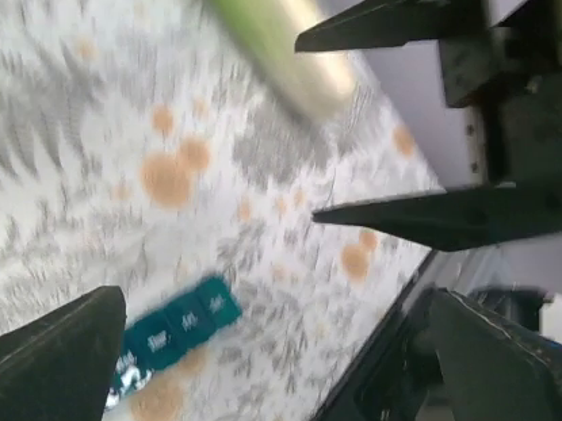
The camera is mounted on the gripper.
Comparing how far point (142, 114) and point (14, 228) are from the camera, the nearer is point (14, 228).
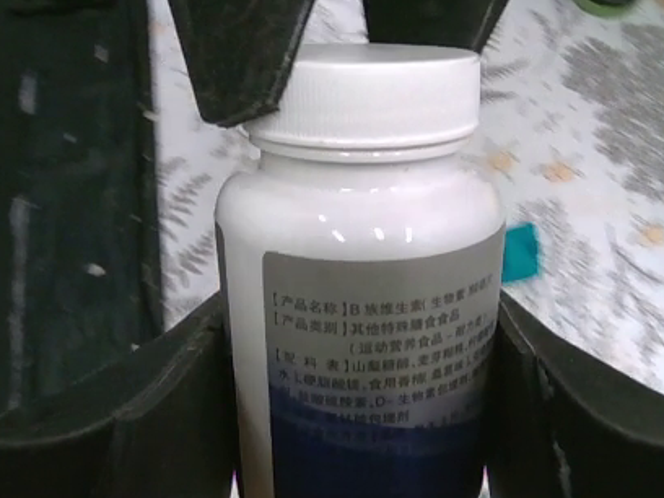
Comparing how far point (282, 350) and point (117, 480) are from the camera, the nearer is point (117, 480).
